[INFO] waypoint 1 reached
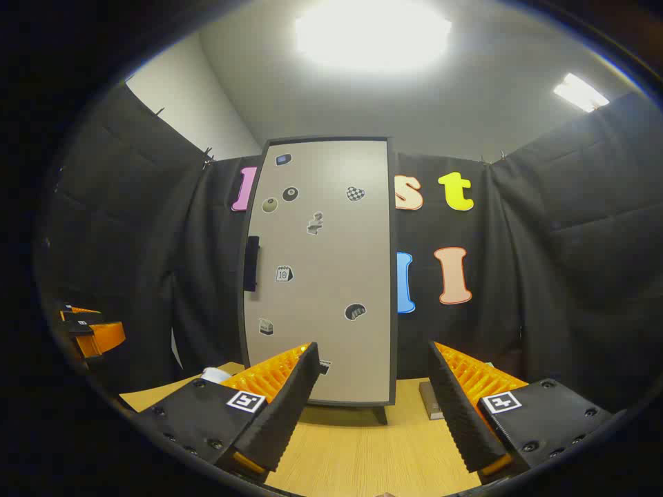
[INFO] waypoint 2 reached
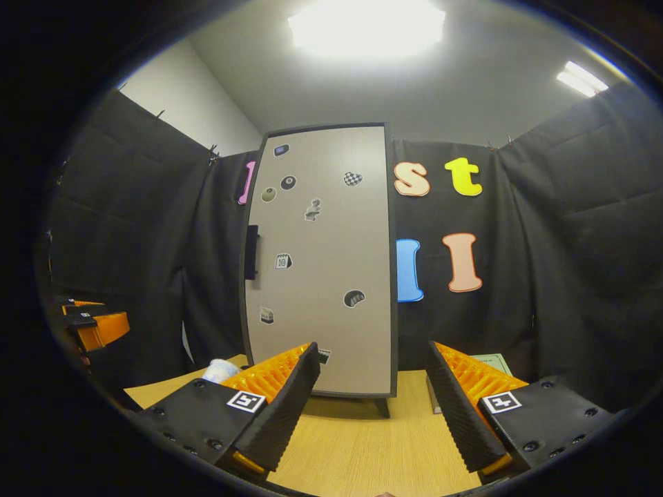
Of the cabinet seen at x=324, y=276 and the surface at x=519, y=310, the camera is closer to the cabinet seen at x=324, y=276.
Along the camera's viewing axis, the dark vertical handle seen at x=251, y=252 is 489 millimetres out.
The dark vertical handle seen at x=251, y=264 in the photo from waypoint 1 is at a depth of 481 millimetres.
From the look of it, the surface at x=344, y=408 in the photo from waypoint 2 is 495 millimetres from the camera.
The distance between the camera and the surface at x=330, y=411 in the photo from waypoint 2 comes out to 484 millimetres.
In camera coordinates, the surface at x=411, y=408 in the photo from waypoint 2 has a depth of 458 millimetres.
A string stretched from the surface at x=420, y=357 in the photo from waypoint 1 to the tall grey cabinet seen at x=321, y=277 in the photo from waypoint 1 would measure 737 millimetres.
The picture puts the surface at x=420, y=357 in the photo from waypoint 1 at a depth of 831 millimetres.
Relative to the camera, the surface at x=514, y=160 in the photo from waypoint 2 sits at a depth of 635 millimetres.
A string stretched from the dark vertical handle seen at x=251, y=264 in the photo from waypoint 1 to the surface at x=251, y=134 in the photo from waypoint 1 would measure 2832 millimetres.
